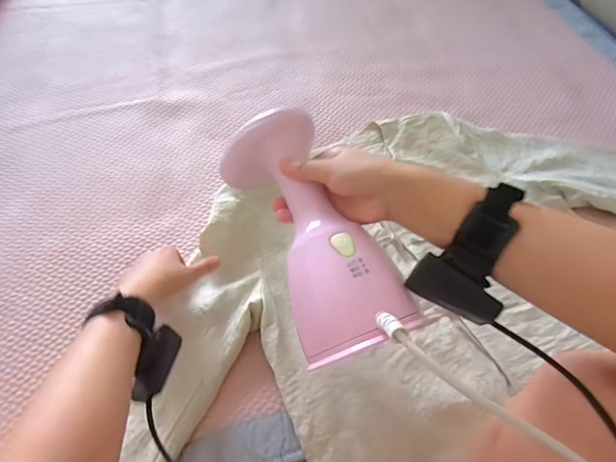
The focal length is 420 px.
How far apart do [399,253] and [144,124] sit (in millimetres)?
486

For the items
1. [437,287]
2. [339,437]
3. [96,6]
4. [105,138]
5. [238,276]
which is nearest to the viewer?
[437,287]

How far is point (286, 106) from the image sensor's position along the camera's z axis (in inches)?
30.01

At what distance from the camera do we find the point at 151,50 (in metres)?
0.853

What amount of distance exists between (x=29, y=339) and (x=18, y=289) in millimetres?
79

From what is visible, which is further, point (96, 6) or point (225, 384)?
point (96, 6)

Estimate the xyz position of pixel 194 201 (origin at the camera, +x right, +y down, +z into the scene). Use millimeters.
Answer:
(-172, -44, 642)

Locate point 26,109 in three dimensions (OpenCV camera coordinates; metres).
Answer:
(-0.505, -0.217, 0.765)

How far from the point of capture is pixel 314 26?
0.906m

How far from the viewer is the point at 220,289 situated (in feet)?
1.740

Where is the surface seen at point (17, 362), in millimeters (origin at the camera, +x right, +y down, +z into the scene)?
(-340, 155, 501)

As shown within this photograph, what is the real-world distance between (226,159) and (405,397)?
0.325 metres

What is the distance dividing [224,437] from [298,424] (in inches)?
3.23

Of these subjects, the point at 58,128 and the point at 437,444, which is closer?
the point at 437,444

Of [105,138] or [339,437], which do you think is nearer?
[339,437]

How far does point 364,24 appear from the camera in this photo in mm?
898

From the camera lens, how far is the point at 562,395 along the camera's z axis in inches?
12.20

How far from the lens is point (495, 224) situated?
0.962ft

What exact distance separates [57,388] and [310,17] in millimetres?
886

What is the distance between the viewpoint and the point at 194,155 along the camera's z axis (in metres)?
0.695

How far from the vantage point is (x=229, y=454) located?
43.9 cm

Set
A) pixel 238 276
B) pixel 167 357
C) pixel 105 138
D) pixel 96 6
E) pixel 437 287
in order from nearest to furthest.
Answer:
pixel 437 287
pixel 167 357
pixel 238 276
pixel 105 138
pixel 96 6

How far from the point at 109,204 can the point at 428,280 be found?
507 millimetres
